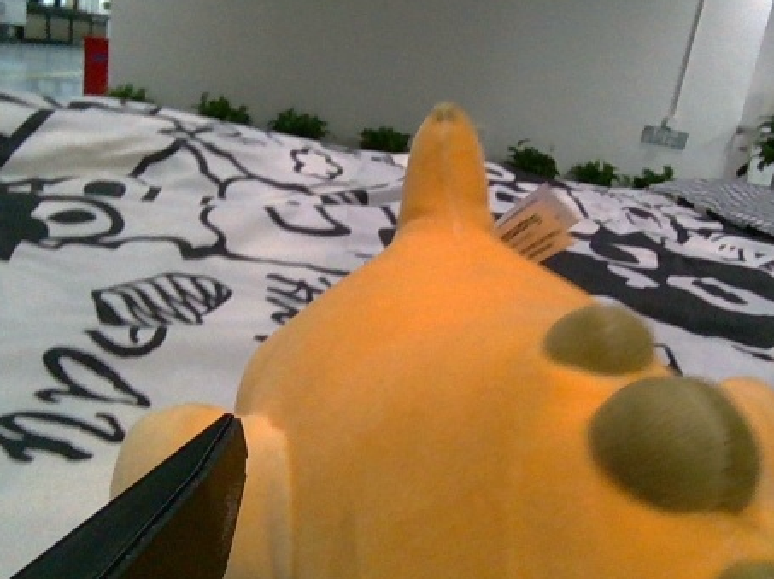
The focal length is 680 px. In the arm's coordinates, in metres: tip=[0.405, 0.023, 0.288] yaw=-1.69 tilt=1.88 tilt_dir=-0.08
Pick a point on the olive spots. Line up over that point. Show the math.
Olive spots: pixel (677, 444)
Where the gripper would land: (516, 440)
Gap right in the picture ≈ 0.017 m
Gap up in the picture ≈ -0.016 m
Picture right, in the arm's axes = (cos(yaw), sin(yaw)) = (cos(-1.69), sin(-1.69)) = (-0.119, -0.993)
Picture up, in the arm's axes = (-sin(yaw), cos(yaw)) = (0.993, -0.119)
Move = gap right * picture right + gap up * picture up = 0.017 * (-0.119, -0.993) + (-0.016) * (0.993, -0.119) = (-0.018, -0.015) m
Target = tip + move = (0.405, 0.023) + (-0.018, -0.015) = (0.387, 0.008) m
Distance to move = sqrt((-0.018)^2 + (-0.015)^2) = 0.023 m
Lined up to begin with (within 0.02 m)? 0.023 >= 0.02, so no
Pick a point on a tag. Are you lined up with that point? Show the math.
Tag: pixel (535, 221)
Where the gripper would land: (516, 440)
Gap right in the picture ≈ 0.018 m
Gap up in the picture ≈ 0.164 m
Picture right, in the arm's axes = (cos(yaw), sin(yaw)) = (cos(-1.69), sin(-1.69)) = (-0.119, -0.993)
Picture up, in the arm's axes = (-sin(yaw), cos(yaw)) = (0.993, -0.119)
Move = gap right * picture right + gap up * picture up = 0.018 * (-0.119, -0.993) + 0.164 * (0.993, -0.119) = (0.161, -0.037) m
Target = tip + move = (0.405, 0.023) + (0.161, -0.037) = (0.566, -0.014) m
Distance to move = sqrt(0.161^2 + (-0.037)^2) = 0.165 m
Lined up (within 0.02 m)? 0.165 >= 0.02, so no
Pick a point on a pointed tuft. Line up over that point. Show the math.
Pointed tuft: pixel (446, 164)
Where the gripper would land: (516, 440)
Gap right in the picture ≈ -0.018 m
Gap up in the picture ≈ 0.149 m
Picture right, in the arm's axes = (cos(yaw), sin(yaw)) = (cos(-1.69), sin(-1.69)) = (-0.119, -0.993)
Picture up, in the arm's axes = (-sin(yaw), cos(yaw)) = (0.993, -0.119)
Move = gap right * picture right + gap up * picture up = -0.018 * (-0.119, -0.993) + 0.149 * (0.993, -0.119) = (0.150, 0.000) m
Target = tip + move = (0.405, 0.023) + (0.150, 0.000) = (0.555, 0.023) m
Distance to move = sqrt(0.150^2 + 0.000^2) = 0.150 m
Lined up to begin with (within 0.02 m)? 0.150 >= 0.02, so no
